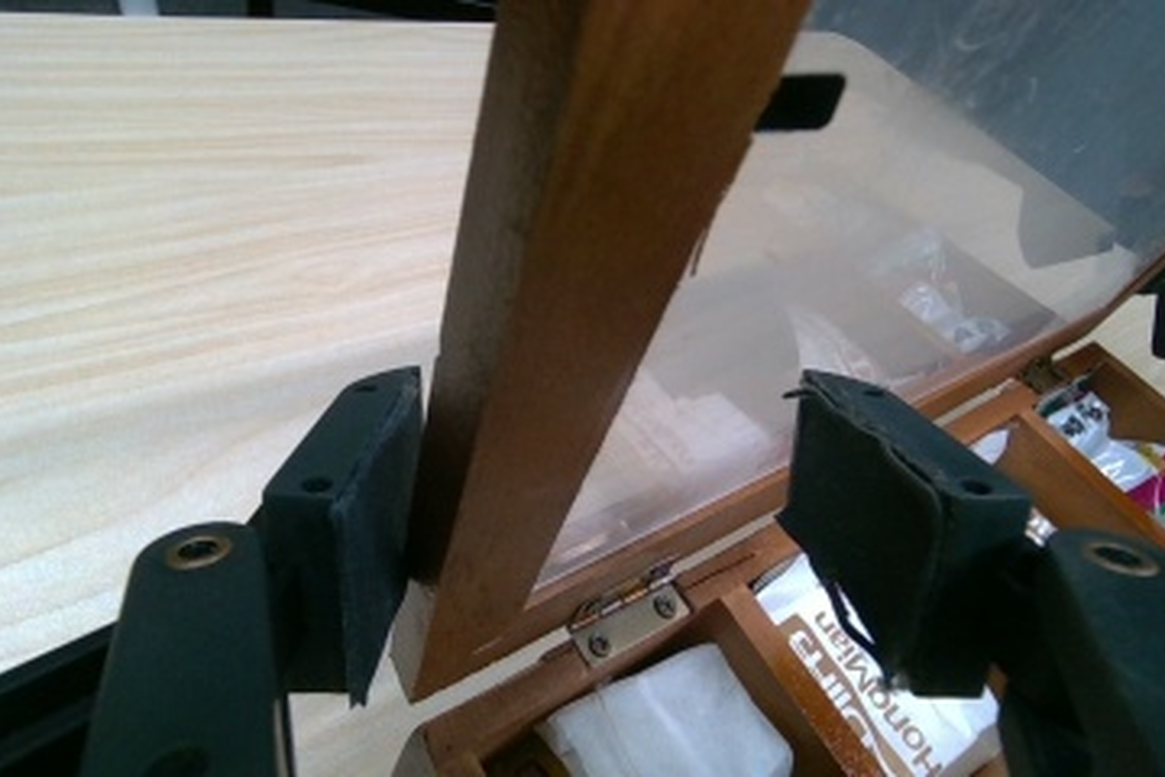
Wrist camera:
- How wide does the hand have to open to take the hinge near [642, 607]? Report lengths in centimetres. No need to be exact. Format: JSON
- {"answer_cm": 1}
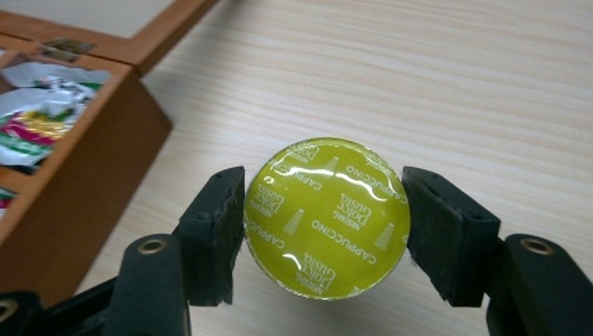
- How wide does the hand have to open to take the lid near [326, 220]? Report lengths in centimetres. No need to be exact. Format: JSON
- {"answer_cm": 5}
